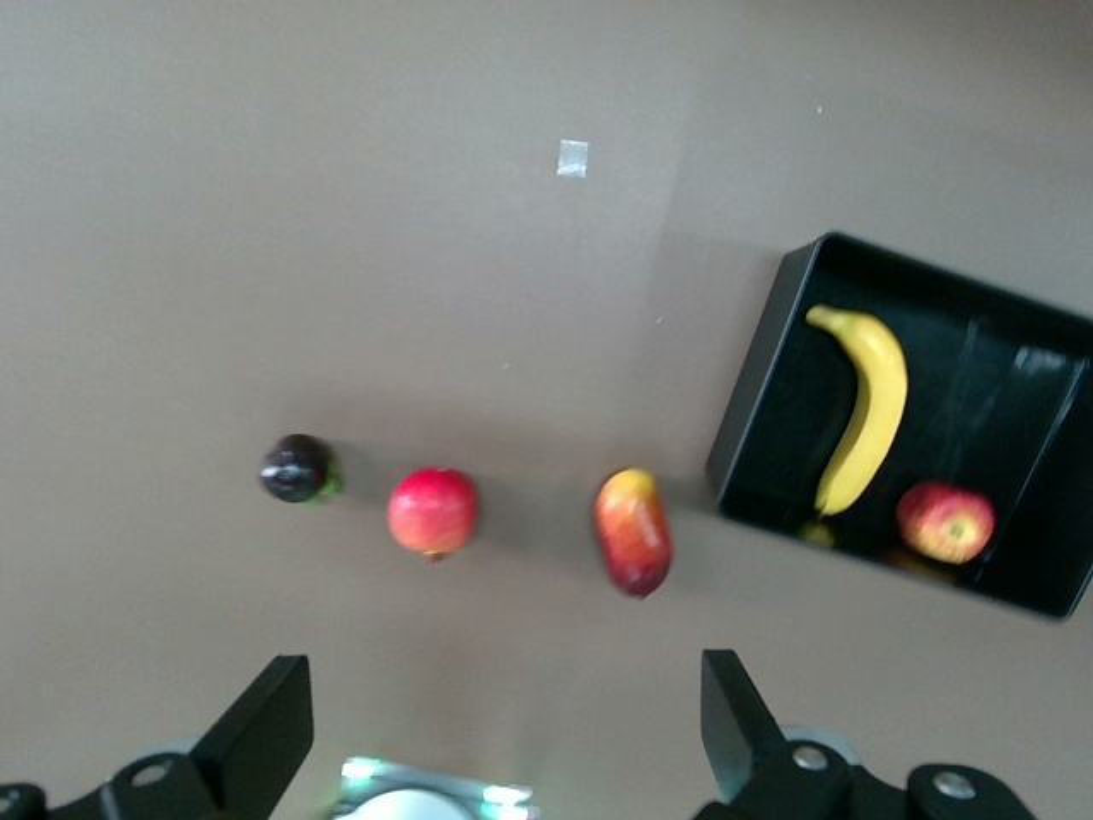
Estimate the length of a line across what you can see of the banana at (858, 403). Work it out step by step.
True size ≈ 16.2 cm
Edge pixels: (854, 311), (863, 490)
Size in pixels = √((863 - 854)² + (490 - 311)²) = 179 px
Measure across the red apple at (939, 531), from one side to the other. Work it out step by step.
True size ≈ 6.8 cm
Edge pixels: (931, 558), (955, 487)
Size in pixels = √((955 - 931)² + (558 - 487)²) = 75 px
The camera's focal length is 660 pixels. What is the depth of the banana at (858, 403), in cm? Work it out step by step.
Distance from the camera = focal length × true size / size in pixels = 660 × 16.2 / 179 = 59.7 cm
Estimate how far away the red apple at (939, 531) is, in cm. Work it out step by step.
Distance from the camera = focal length × true size / size in pixels = 660 × 6.8 / 75 = 59.8 cm
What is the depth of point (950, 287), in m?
0.532
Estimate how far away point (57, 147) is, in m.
0.577
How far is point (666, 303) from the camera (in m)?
0.600
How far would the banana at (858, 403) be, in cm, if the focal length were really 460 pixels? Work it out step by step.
Distance from the camera = focal length × true size / size in pixels = 460 × 16.2 / 179 = 41.6 cm
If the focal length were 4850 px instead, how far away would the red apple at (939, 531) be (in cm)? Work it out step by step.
Distance from the camera = focal length × true size / size in pixels = 4850 × 6.8 / 75 = 439.7 cm
